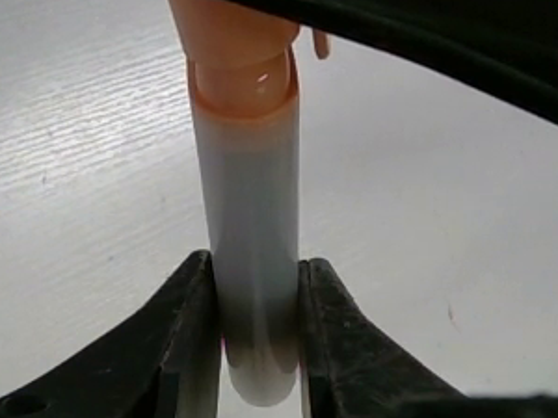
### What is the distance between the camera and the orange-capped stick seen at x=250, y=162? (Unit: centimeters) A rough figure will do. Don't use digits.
nine centimetres

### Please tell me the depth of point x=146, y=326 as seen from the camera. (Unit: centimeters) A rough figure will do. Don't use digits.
ten centimetres

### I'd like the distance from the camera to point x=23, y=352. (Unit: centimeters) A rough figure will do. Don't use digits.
thirty-one centimetres

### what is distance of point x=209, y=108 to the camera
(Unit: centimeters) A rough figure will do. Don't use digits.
eight centimetres

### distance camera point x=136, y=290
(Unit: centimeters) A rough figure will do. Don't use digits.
thirty-three centimetres

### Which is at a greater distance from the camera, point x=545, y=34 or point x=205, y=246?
point x=205, y=246

